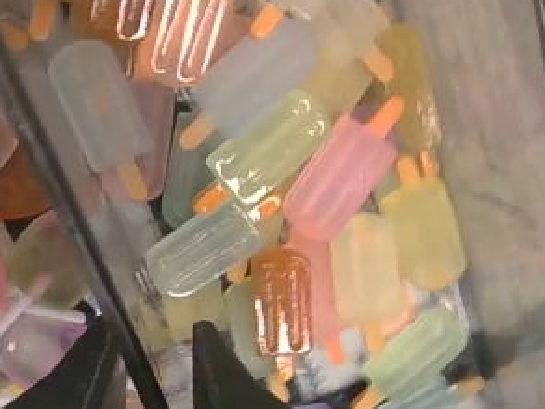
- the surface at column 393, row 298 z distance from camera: 19 cm
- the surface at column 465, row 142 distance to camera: 18 cm
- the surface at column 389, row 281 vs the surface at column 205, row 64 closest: the surface at column 205, row 64
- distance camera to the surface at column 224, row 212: 16 cm
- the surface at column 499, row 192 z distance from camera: 19 cm
